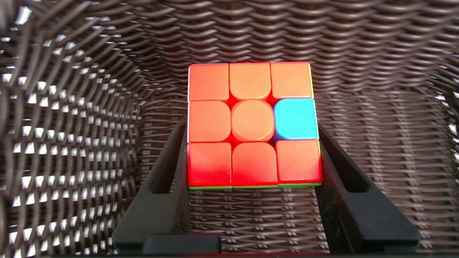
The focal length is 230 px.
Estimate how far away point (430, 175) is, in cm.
16.2
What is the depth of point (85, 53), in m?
0.132
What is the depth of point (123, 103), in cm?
16.7
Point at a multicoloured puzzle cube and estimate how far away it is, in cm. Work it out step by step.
Pixel: (254, 151)
Endpoints: (188, 127), (316, 123)
Size in the image = sqrt((316 - 188)^2 + (127 - 123)^2) = 128 px
Real size ≈ 5.9 cm
Distance = focal length * real size / size in the image = 230 * 5.9 / 128 = 10.6 cm
